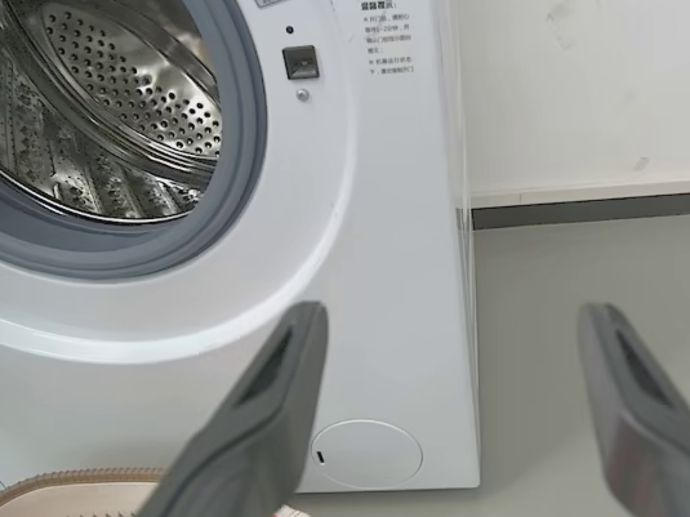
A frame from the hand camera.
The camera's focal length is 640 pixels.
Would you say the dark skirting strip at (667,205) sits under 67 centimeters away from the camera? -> no
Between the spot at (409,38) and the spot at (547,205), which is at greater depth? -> The spot at (547,205), it's more distant.
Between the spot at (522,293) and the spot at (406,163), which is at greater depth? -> The spot at (522,293) is the farther one.
